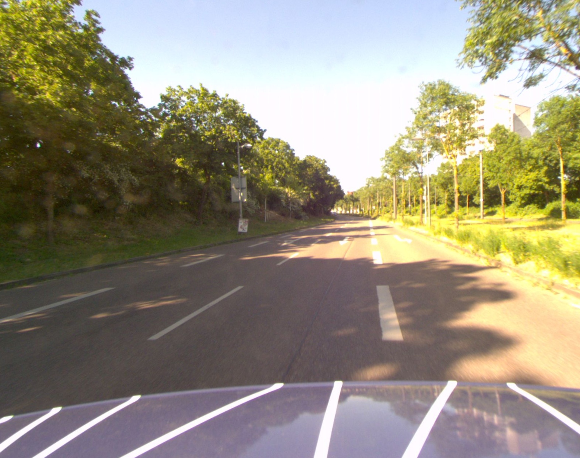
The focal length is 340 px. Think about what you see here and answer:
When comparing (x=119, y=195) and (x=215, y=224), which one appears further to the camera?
(x=215, y=224)

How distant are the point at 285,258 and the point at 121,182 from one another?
11.6 m

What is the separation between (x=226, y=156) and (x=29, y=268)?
13.2 m

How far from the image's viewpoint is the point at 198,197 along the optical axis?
25709 millimetres

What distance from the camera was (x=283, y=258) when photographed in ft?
41.3

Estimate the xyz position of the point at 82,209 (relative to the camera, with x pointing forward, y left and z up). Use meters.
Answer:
(16.96, 9.22, 0.93)

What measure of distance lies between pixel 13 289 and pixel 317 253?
29.5 feet

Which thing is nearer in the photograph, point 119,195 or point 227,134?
point 119,195

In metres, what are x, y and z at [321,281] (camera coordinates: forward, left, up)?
(8.18, -0.84, -1.27)

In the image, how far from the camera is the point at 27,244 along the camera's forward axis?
47.1 ft

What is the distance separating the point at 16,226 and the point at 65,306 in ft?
33.2

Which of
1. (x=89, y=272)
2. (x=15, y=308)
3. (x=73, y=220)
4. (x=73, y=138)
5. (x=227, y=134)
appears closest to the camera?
(x=15, y=308)

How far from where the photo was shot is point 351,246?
15754mm

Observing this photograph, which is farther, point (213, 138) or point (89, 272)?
point (213, 138)

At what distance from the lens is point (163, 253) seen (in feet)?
49.9

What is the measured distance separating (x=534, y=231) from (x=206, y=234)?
801 inches

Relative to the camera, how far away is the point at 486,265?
850 centimetres

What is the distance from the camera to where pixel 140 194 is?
22.0 m

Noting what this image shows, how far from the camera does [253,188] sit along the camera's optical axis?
34.5 metres

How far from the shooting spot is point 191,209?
2583cm

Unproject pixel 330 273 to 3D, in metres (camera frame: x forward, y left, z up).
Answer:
(9.41, -1.22, -1.22)

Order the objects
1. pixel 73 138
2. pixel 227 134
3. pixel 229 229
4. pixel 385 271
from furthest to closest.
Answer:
pixel 229 229
pixel 227 134
pixel 73 138
pixel 385 271

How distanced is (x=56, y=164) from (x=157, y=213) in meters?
6.68
